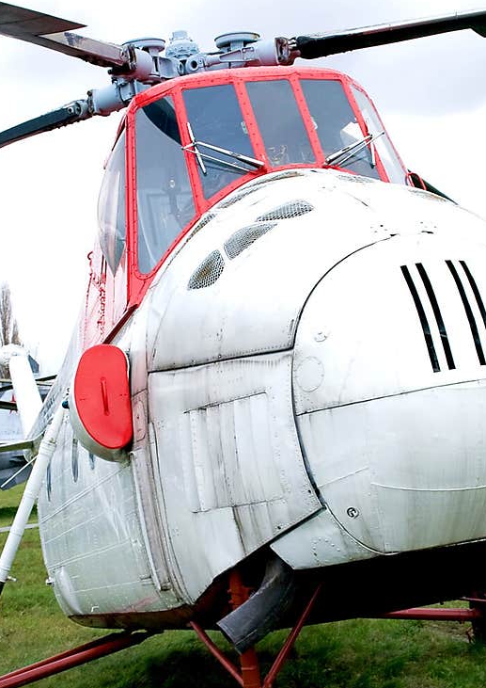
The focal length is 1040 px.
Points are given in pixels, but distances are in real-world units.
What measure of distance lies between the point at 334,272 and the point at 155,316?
49.2 inches

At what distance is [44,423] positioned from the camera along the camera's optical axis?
8.17m

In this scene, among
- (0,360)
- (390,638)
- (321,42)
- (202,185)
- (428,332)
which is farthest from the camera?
(0,360)

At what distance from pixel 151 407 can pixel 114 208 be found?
1633mm

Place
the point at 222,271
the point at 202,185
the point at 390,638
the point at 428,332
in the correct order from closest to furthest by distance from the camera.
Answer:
the point at 428,332 → the point at 222,271 → the point at 202,185 → the point at 390,638

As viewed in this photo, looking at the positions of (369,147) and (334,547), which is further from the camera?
(369,147)

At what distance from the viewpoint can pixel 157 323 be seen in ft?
16.2

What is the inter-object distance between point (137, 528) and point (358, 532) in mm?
1690

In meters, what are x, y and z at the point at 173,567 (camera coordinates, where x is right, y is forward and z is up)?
(-0.33, 4.89, -1.06)

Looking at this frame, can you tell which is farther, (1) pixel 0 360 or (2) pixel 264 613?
(1) pixel 0 360

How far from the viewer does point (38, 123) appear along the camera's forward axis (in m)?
7.22

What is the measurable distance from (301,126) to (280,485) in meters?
2.46

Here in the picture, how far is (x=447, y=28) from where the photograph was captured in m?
5.91

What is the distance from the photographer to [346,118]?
5.98m

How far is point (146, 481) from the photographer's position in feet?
16.5

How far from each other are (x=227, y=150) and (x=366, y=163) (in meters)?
0.79

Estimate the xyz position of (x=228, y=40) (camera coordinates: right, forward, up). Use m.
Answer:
(-0.09, 6.98, 1.98)

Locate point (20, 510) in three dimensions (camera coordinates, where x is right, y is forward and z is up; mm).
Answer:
(-1446, 6748, -1081)

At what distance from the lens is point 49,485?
735 cm

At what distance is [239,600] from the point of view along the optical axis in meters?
4.50

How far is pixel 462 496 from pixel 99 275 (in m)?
3.32

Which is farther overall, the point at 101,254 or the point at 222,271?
the point at 101,254

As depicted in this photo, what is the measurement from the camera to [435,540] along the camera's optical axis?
386 cm
